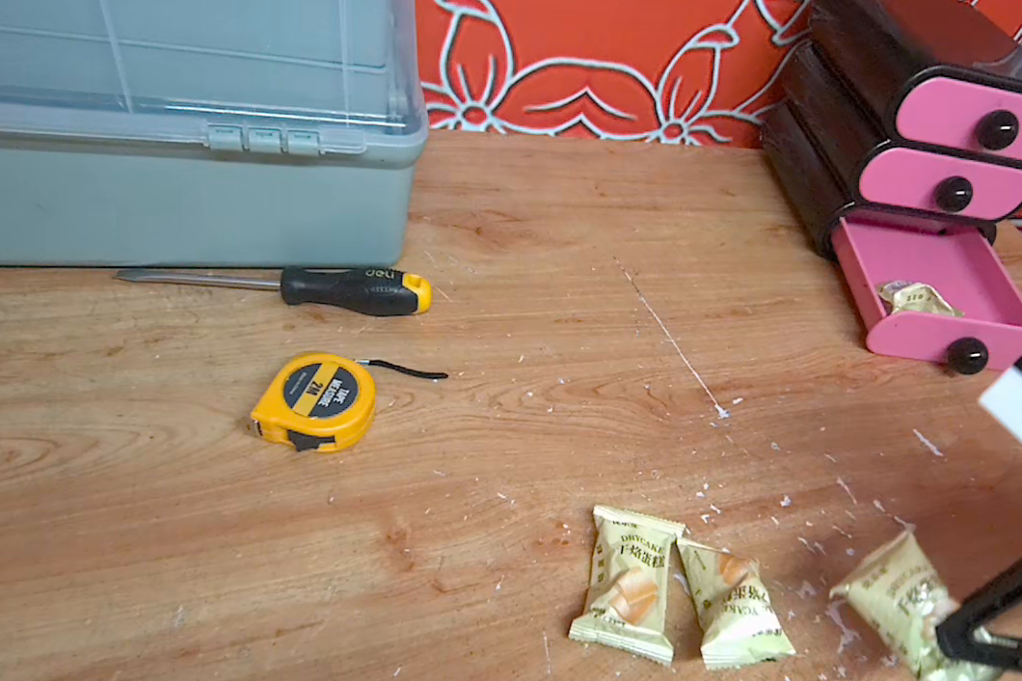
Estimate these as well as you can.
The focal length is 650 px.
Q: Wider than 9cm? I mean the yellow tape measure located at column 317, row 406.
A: nope
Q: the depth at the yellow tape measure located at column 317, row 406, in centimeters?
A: 37.0cm
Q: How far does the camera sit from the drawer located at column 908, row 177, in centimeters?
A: 58.1cm
